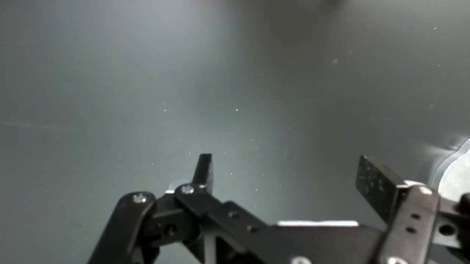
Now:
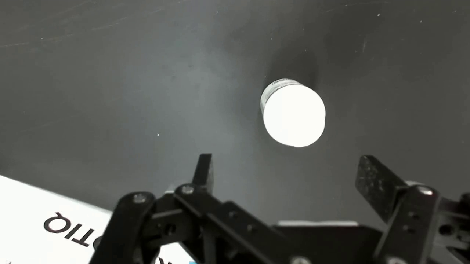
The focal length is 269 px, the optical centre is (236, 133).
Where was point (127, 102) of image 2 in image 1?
out of view
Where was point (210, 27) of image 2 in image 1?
hidden
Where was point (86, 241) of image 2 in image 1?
out of view
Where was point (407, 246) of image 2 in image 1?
on the gripper
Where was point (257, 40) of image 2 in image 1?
hidden
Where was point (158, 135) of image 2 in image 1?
out of view
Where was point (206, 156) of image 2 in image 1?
on the gripper
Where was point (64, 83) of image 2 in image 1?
out of view
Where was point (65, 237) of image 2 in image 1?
out of view
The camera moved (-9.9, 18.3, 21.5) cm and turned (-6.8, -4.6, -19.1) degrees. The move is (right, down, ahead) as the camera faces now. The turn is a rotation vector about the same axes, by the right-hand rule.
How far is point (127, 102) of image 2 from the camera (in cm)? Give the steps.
Match in image 1: out of view, so can't triangulate
Depth by eye ≈ 31.9 cm
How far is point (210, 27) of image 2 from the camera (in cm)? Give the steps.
Match in image 1: hidden, so can't triangulate
Depth by eye ≈ 29.1 cm
